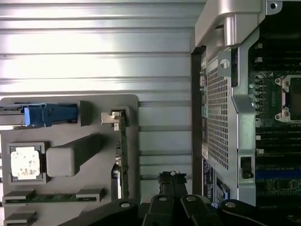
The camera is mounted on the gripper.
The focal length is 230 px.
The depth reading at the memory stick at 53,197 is 35.7 cm.
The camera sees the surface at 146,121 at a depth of 37.1 cm.
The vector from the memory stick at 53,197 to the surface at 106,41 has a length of 25.7 cm.
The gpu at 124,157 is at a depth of 30.1 cm.
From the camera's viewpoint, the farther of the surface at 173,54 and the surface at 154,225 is the surface at 173,54.
